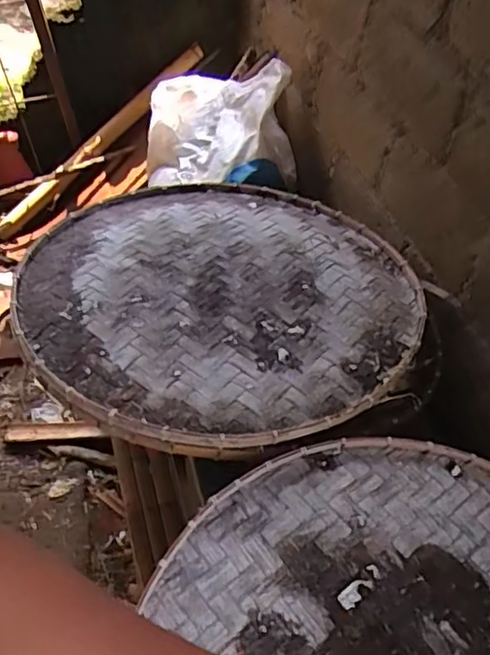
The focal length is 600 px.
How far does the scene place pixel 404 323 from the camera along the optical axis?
1030 millimetres

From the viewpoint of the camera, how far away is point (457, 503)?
2.756 ft

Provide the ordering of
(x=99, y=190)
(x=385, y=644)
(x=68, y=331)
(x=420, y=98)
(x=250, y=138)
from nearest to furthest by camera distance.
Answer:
(x=385, y=644)
(x=68, y=331)
(x=420, y=98)
(x=250, y=138)
(x=99, y=190)

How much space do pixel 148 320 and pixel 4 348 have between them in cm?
79.3

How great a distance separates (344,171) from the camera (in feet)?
4.499

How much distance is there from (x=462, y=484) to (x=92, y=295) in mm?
636

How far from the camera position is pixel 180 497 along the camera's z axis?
1076 millimetres

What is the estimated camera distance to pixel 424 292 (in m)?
1.101

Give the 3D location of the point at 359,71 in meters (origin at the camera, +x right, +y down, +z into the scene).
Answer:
(0.230, -0.518, 1.210)

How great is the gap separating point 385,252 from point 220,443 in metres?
0.563

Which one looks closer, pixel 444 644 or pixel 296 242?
pixel 444 644

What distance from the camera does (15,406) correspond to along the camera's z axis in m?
1.511

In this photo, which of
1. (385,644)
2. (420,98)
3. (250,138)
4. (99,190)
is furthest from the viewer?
(99,190)

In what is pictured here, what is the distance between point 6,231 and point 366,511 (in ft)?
4.661

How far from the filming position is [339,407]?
2.908ft

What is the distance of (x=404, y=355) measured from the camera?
971mm

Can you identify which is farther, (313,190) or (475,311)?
(313,190)

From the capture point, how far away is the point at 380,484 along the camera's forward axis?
2.745 feet

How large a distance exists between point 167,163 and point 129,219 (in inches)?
16.98

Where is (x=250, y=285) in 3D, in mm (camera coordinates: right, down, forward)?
(9, -73, 1036)

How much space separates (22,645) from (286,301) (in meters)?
0.751

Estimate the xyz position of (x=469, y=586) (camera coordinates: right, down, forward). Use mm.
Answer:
(281, 325, 777)
